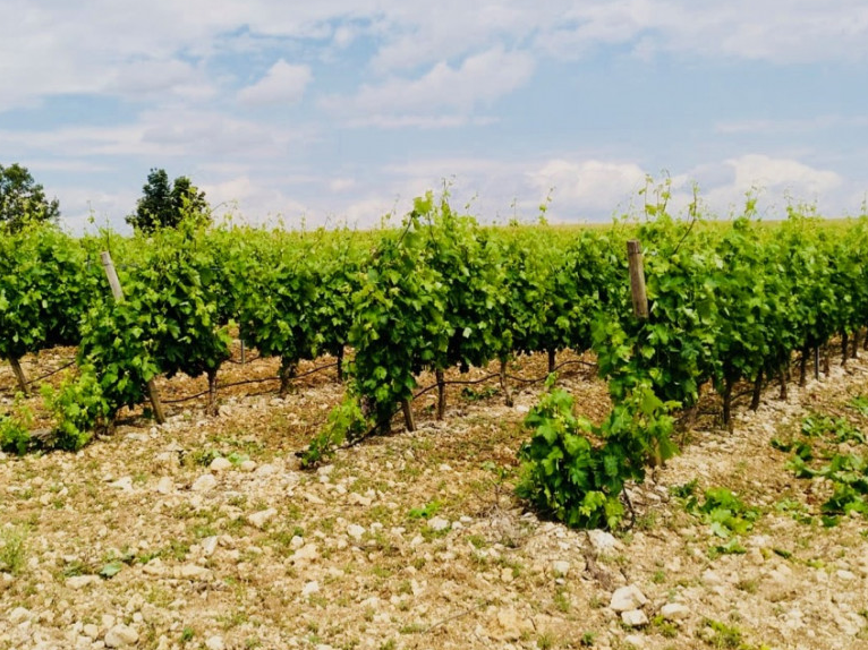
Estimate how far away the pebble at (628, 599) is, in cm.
488.3
